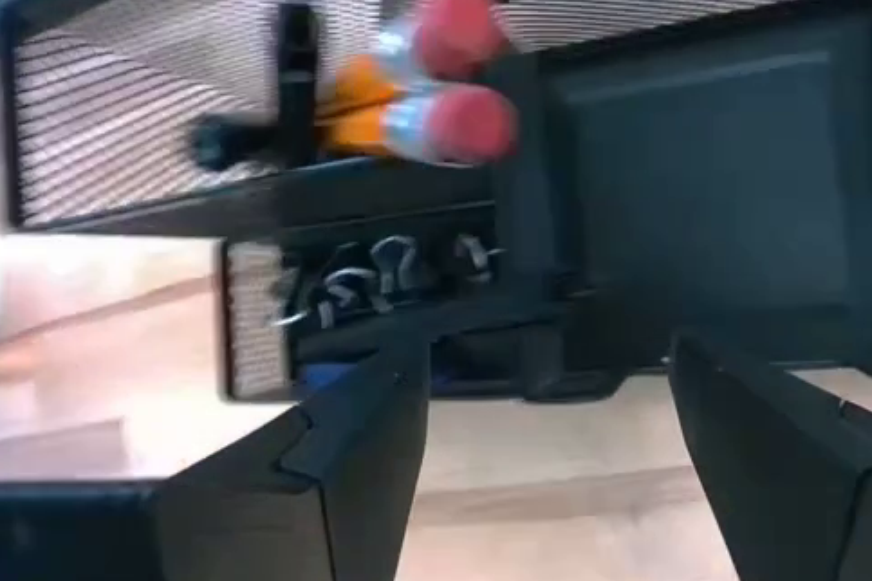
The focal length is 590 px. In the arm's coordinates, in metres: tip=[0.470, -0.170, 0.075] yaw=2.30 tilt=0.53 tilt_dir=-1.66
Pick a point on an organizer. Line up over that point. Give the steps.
Organizer: pixel (744, 192)
Spot straight below the gripper: (634, 325)
Error right in the image ~ 0.031 m
Error up in the image ~ 0.039 m
Image right, in the arm's axes = (cos(yaw), sin(yaw)) = (cos(2.30), sin(2.30)) = (-0.666, 0.746)
Image up, in the arm's axes = (-sin(yaw), cos(yaw)) = (-0.746, -0.666)
Move = error right * image right + error up * image up = 0.031 * (-0.666, 0.746) + 0.039 * (-0.746, -0.666) = (-0.050, -0.003) m
Target = tip + move = (0.470, -0.170) + (-0.050, -0.003) = (0.420, -0.173) m
Length of the move = sqrt((-0.050)**2 + (-0.003)**2) = 0.050 m
Lined up to begin with (within 0.02 m)? 0.050 >= 0.02, so no
